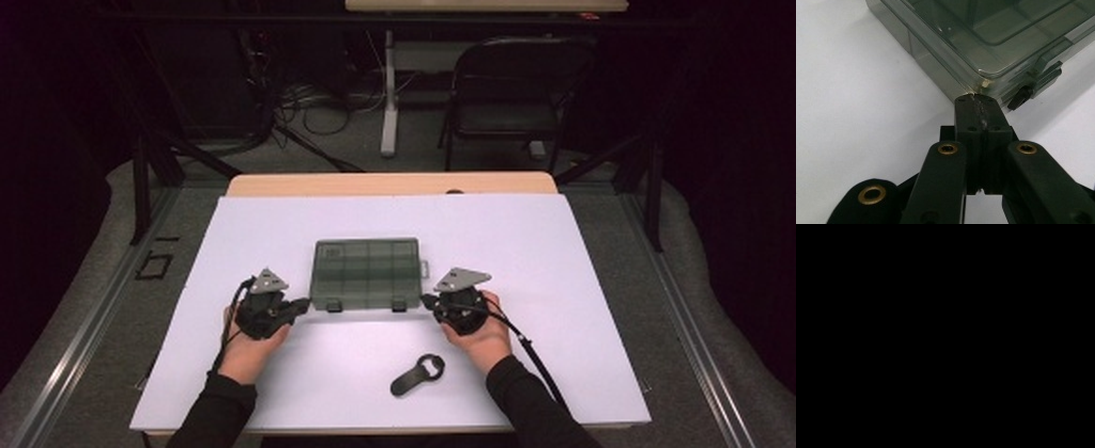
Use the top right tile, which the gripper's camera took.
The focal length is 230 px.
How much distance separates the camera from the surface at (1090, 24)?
roughly 12.3 cm

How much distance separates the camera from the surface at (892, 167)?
roughly 12.3 cm

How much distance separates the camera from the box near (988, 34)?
roughly 16.9 cm

